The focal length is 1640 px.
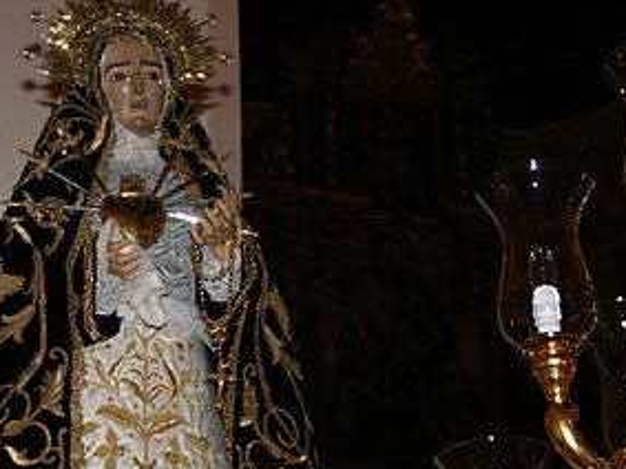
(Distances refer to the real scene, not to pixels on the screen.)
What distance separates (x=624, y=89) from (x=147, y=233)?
1088mm

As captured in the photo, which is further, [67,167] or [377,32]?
[377,32]

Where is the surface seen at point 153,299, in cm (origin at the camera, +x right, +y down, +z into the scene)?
(-35, 14, 358)

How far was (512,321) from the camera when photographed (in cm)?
297

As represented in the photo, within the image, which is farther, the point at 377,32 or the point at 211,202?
the point at 377,32

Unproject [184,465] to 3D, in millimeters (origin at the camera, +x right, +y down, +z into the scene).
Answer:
(-263, 475, 3357)

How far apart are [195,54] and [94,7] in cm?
29

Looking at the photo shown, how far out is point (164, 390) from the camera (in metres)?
3.44

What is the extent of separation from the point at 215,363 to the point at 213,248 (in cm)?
26

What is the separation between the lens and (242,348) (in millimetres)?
3710

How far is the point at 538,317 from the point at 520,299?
0.06m

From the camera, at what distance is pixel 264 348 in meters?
3.75

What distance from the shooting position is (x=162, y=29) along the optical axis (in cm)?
411

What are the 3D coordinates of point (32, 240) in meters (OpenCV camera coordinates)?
(-0.65, 0.01, 3.79)

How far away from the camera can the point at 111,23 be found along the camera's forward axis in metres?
4.12

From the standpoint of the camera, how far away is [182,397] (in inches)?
136

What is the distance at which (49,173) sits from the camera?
154 inches

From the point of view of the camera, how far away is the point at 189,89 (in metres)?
4.76

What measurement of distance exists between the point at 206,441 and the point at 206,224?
50cm

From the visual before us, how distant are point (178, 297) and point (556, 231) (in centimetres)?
95
